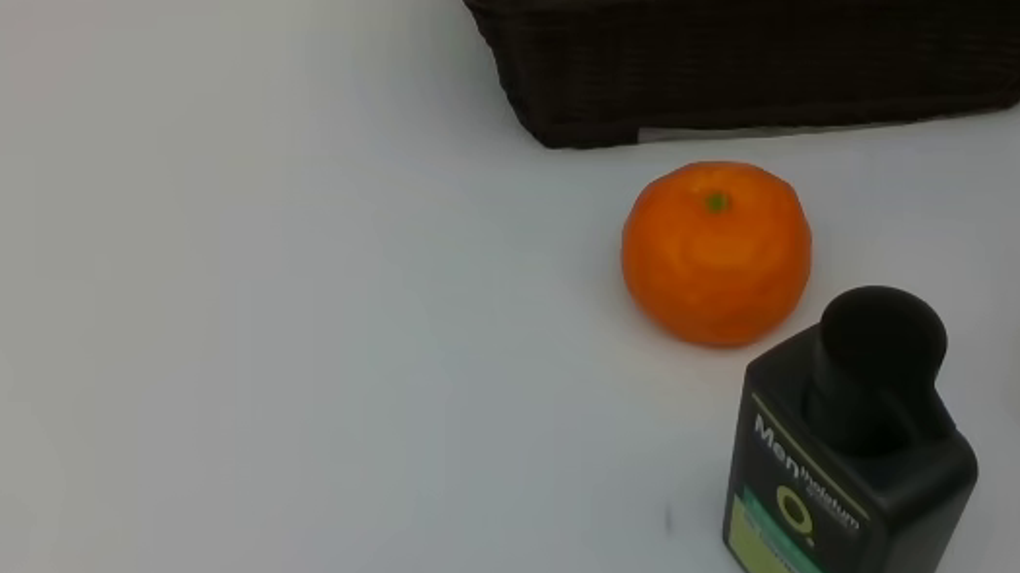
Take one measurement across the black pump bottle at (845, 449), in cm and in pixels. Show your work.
Actual size ~ 8.3 cm
Endpoints: (770, 350), (936, 568)
Size in pixels = sqrt((936 - 770)**2 + (568 - 350)**2) = 274 px
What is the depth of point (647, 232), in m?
0.447
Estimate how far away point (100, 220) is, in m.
0.503
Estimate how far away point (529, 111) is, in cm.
52.1
